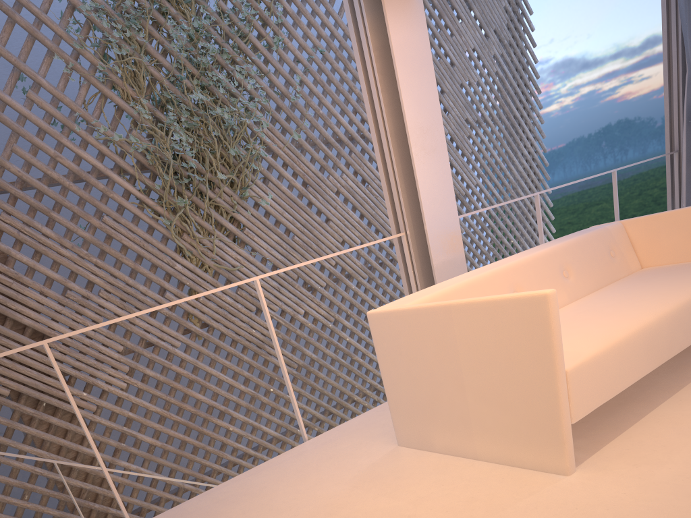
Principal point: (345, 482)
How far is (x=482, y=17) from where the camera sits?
4.13 meters

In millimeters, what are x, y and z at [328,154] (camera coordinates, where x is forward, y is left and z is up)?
(3343, 100, 1972)

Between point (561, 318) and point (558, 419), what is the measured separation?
0.43 metres

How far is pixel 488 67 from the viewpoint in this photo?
4246mm

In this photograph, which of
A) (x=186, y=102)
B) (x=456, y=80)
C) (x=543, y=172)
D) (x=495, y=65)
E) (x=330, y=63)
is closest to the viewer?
(x=186, y=102)

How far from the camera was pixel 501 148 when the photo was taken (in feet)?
14.7

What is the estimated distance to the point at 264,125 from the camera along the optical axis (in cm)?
287

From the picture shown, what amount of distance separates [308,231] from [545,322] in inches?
106

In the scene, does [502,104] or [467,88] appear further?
[502,104]

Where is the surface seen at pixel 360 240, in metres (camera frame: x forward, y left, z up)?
(3.61, -0.10, 1.57)

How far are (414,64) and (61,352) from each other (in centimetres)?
188

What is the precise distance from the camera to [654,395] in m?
1.31

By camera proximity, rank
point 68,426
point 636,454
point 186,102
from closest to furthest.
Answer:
point 636,454 → point 68,426 → point 186,102

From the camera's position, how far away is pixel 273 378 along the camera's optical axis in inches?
130

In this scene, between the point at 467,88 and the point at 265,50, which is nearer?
the point at 265,50

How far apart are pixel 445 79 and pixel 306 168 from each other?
61.0 inches

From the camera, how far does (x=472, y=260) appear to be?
173 inches

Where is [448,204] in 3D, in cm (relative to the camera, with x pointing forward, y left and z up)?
(174, -32, 87)

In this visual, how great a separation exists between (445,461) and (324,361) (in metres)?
2.38

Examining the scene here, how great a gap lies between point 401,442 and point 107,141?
2232 millimetres

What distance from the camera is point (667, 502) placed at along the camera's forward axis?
90 centimetres

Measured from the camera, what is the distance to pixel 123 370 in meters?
2.68

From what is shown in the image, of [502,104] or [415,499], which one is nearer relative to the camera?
[415,499]
